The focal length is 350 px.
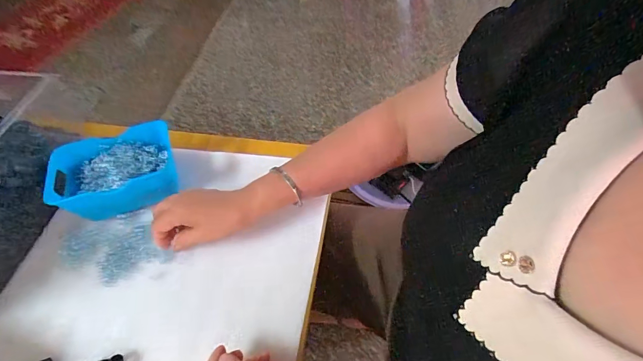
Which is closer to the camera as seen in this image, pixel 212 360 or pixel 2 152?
pixel 212 360

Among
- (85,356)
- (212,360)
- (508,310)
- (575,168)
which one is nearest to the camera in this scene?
(575,168)

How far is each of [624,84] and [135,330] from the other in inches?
18.95

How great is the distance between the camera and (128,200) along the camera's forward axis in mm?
457

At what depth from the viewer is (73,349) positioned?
1.260 ft

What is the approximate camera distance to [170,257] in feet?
1.45

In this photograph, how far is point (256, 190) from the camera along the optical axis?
429 millimetres

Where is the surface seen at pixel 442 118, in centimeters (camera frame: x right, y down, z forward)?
(13.7, -7.0, 39.0)

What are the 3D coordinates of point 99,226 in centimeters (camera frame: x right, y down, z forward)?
(-29.9, 6.2, 46.7)

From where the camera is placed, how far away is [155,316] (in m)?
0.41

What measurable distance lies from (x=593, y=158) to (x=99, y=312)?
48.8 cm

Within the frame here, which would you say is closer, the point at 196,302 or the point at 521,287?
the point at 521,287

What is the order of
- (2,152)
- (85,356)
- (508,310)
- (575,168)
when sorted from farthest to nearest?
(2,152)
(85,356)
(508,310)
(575,168)

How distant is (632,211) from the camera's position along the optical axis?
156mm

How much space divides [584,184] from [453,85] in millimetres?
172

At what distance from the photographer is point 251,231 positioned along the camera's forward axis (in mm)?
433

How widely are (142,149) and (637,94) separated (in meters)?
0.52

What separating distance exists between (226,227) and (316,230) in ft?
0.38

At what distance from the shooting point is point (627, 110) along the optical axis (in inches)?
6.37

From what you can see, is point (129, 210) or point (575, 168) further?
point (129, 210)

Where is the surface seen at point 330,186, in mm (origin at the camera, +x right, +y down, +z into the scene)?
(11, 7, 441)

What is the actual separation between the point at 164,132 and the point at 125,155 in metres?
0.06

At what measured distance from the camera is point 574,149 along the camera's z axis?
0.592 feet
